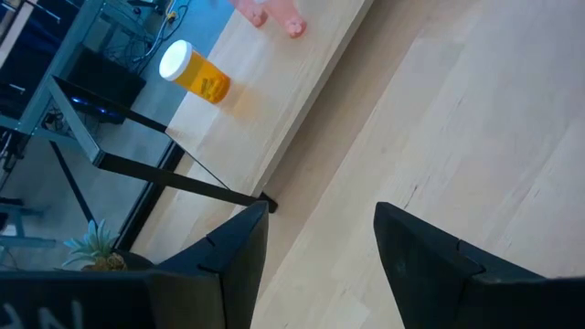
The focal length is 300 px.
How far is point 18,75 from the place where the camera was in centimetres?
232.5

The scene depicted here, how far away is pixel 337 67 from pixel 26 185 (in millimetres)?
4476

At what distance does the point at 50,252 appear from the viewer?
2608mm

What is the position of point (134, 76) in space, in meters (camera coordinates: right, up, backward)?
(-1.429, 0.815, -2.619)

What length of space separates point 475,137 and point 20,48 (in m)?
3.177

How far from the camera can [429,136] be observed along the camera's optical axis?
251mm

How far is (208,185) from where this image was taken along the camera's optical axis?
0.792 ft

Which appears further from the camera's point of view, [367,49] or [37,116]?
[37,116]

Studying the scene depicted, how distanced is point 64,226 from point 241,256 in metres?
3.295

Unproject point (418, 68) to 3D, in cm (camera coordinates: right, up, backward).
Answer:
(11.5, 9.2, -27.4)

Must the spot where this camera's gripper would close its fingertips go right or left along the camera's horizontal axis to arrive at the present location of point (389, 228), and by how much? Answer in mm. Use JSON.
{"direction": "right", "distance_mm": 19}

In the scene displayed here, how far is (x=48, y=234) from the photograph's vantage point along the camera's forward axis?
275.2 centimetres

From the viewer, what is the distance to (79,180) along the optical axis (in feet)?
8.852

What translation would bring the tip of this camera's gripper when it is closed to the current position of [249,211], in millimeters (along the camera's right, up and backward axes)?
(-25, 5, 14)

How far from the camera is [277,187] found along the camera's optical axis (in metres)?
0.326

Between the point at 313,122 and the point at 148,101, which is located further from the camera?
the point at 148,101

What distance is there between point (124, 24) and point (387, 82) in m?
3.175

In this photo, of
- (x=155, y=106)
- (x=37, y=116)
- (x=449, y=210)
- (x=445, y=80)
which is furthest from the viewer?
(x=37, y=116)

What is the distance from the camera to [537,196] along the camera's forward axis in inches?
7.82

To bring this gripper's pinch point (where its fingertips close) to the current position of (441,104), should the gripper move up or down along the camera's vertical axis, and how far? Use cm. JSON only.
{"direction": "up", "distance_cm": 7.3}

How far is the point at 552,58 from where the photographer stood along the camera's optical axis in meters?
0.217

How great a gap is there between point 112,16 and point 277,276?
3.202 m

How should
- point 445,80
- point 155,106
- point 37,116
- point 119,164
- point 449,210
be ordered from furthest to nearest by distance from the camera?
1. point 37,116
2. point 155,106
3. point 445,80
4. point 449,210
5. point 119,164

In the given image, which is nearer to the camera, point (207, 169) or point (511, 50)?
point (511, 50)

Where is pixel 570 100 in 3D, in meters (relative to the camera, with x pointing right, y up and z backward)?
(0.192, 0.046, -0.204)

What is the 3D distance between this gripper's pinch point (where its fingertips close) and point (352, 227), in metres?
0.164

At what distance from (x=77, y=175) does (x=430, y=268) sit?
11.188 ft
